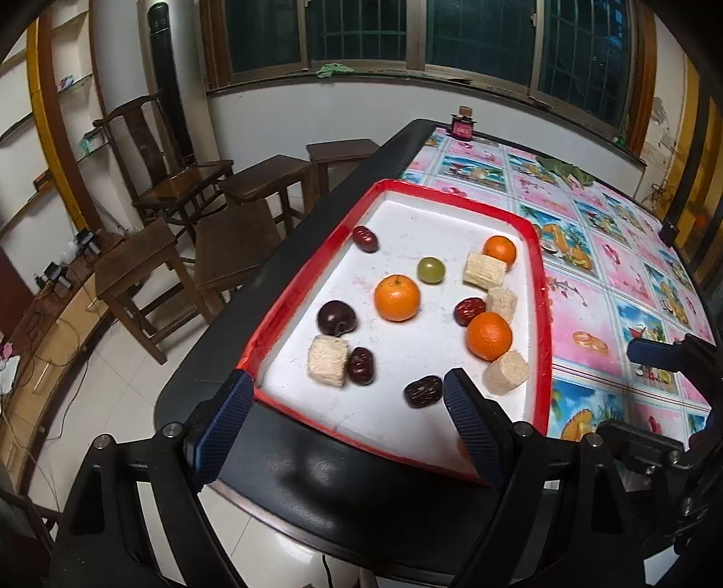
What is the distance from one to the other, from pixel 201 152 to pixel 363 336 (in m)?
1.883

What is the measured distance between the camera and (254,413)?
0.174 m

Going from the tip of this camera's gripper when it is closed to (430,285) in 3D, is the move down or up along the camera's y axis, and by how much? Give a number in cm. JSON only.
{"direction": "up", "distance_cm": 4.5}

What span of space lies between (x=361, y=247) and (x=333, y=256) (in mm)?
33

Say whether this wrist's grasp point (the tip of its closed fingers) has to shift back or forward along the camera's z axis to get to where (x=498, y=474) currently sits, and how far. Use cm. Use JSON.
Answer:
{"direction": "back", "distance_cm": 7.2}

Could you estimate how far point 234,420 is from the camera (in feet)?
0.289

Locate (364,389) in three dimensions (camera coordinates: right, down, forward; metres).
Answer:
(0.012, 0.064, 0.185)

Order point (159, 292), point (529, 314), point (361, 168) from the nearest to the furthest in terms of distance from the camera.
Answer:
1. point (529, 314)
2. point (361, 168)
3. point (159, 292)

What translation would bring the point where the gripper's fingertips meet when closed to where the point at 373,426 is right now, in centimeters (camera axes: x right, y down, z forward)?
(1.7, 5.0, 3.7)

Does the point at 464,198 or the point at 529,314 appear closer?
the point at 529,314

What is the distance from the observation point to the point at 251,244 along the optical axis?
2.464 ft

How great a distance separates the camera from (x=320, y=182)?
128.0 centimetres

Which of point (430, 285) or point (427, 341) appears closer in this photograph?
point (427, 341)

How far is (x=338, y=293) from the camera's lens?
0.245 metres

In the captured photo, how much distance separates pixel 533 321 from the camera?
0.211 m

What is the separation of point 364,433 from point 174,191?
1389 mm

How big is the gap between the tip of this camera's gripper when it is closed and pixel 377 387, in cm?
6.5

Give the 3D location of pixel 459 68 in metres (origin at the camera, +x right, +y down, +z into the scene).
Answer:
(0.578, -1.180, 0.991)

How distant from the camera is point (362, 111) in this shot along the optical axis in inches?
50.03

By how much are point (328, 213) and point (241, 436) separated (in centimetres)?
26.9

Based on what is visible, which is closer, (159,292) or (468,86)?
(468,86)

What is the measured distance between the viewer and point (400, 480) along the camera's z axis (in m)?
0.143

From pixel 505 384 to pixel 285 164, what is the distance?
1.238 metres

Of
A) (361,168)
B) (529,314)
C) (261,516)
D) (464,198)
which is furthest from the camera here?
(361,168)

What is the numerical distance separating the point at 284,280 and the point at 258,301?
0.033 meters

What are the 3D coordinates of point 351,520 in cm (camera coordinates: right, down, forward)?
(0.2, 13.3, 12.6)

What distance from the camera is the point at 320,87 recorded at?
1225mm
